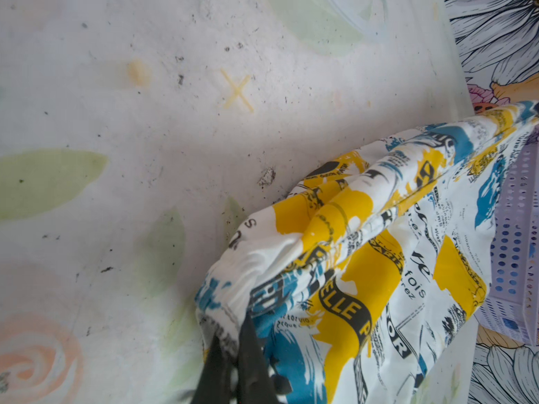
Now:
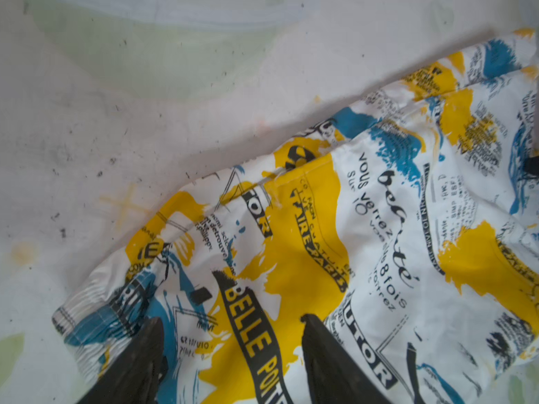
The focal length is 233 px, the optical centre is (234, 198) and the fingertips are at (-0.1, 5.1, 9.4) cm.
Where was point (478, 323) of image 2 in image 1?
[437, 309]
